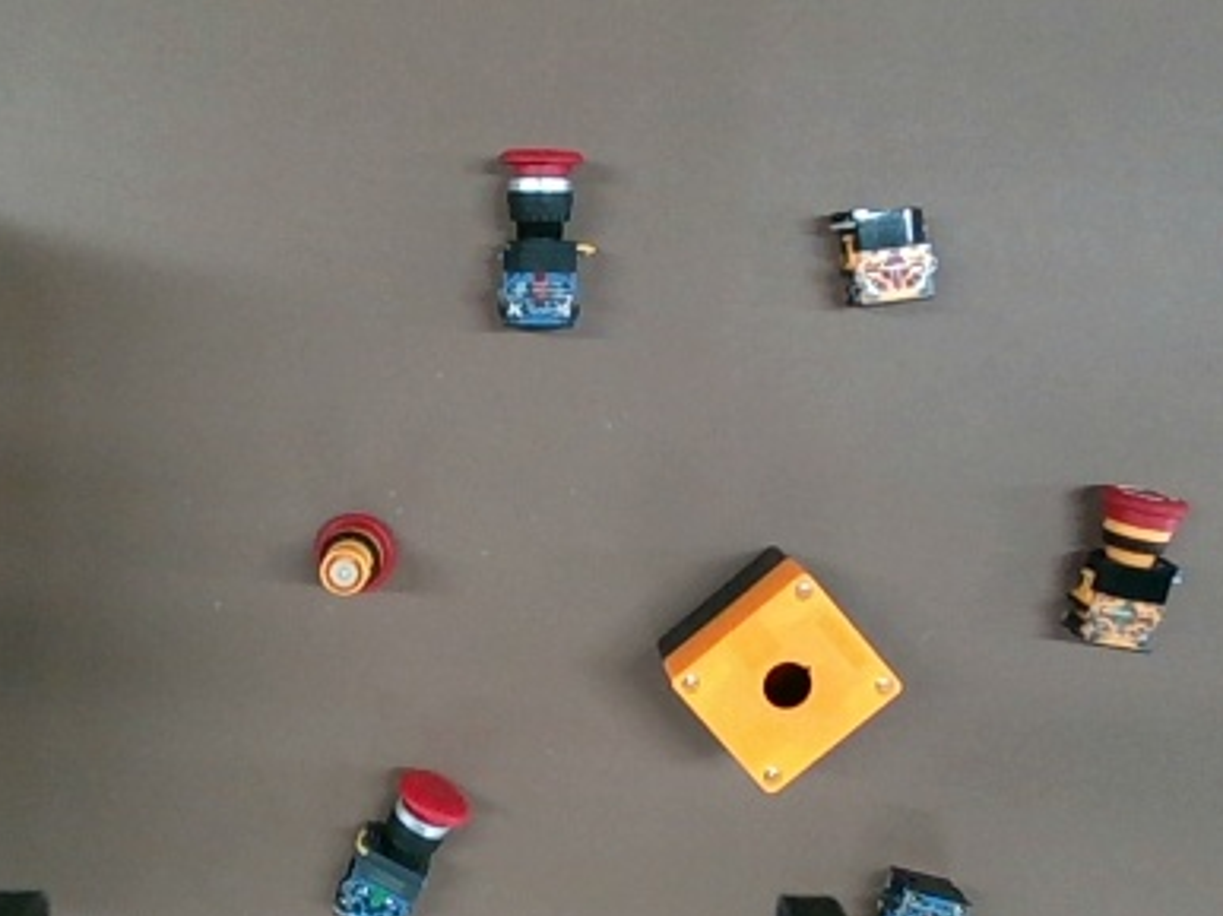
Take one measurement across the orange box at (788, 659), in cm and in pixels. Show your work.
True span ~ 7.7 cm
Endpoints: (710, 727), (842, 613)
Span in pixels = sqrt((842 - 710)**2 + (727 - 613)**2) = 174 px
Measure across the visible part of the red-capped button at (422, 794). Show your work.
True span ~ 3.7 cm
Endpoints: (399, 783), (467, 817)
Span in pixels = sqrt((467 - 399)**2 + (817 - 783)**2) = 76 px
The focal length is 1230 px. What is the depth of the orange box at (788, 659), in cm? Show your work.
Depth = focal length * true span / span in pixels = 1230 * 7.7 / 174 = 54.4 cm
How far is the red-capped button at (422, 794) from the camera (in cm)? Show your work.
Depth = focal length * true span / span in pixels = 1230 * 3.7 / 76 = 59.9 cm
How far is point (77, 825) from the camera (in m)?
0.621
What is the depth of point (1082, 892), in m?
0.632
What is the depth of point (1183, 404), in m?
0.587
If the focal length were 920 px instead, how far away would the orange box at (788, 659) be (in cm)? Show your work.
Depth = focal length * true span / span in pixels = 920 * 7.7 / 174 = 40.7 cm
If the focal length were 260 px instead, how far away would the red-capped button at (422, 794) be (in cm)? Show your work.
Depth = focal length * true span / span in pixels = 260 * 3.7 / 76 = 12.7 cm
